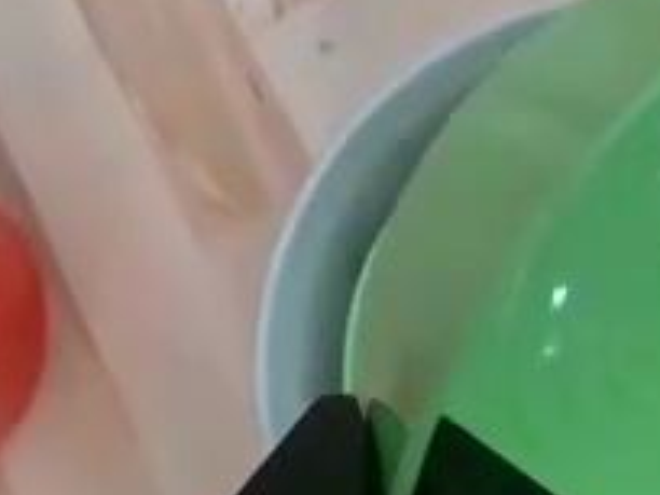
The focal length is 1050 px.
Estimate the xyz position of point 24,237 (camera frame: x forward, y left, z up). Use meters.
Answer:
(0.331, 0.097, 0.003)

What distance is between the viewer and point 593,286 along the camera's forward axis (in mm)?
131

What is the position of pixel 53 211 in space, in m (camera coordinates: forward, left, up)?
(0.333, 0.088, 0.011)

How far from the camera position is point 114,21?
336mm

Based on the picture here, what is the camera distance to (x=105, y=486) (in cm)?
31.3

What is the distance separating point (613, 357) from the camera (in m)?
0.134

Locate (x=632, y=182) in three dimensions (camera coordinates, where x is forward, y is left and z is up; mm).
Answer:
(127, -36, 8)

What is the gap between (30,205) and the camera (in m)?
0.337

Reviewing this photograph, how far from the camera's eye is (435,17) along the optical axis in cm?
30.1

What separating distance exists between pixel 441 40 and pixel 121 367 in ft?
0.441

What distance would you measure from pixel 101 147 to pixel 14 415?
8.7 cm

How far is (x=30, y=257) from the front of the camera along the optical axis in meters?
0.328

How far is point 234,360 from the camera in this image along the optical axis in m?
0.305

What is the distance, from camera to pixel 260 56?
12.49 inches
